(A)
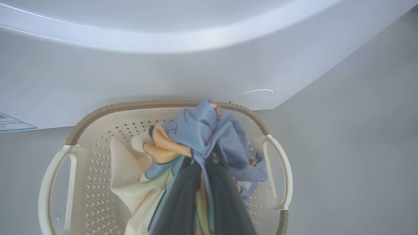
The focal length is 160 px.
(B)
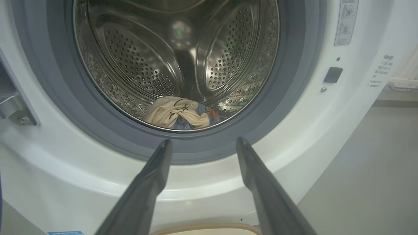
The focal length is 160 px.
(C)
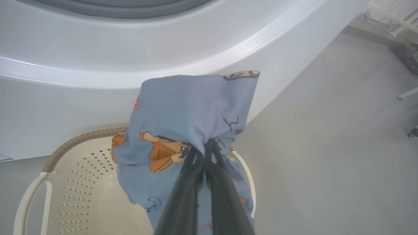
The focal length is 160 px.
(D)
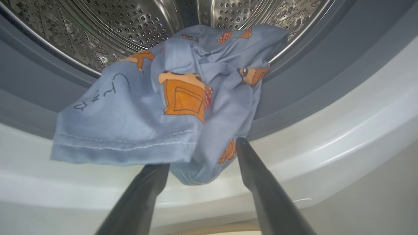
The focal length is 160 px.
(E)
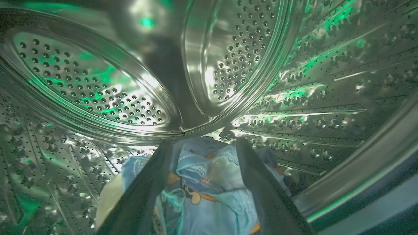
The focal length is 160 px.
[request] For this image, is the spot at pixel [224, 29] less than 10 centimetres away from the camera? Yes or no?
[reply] no
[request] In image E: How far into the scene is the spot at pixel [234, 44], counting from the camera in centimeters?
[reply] 29 centimetres
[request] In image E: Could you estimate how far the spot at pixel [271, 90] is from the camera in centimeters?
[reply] 31 centimetres
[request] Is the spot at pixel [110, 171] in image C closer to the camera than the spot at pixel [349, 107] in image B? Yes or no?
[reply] no
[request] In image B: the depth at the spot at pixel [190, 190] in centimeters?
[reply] 28 centimetres
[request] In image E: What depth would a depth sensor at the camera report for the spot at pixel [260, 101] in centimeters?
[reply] 33 centimetres
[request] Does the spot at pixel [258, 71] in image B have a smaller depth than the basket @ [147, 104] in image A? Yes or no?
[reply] no
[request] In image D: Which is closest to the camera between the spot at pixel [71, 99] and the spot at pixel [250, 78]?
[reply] the spot at pixel [71, 99]
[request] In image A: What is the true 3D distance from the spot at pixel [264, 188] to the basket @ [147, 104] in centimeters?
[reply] 21 centimetres
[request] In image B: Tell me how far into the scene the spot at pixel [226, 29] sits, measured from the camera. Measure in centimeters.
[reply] 48 centimetres
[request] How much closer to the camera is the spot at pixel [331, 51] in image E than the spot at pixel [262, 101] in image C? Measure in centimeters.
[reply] 10 centimetres
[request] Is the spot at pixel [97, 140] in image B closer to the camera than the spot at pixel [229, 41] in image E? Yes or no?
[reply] yes
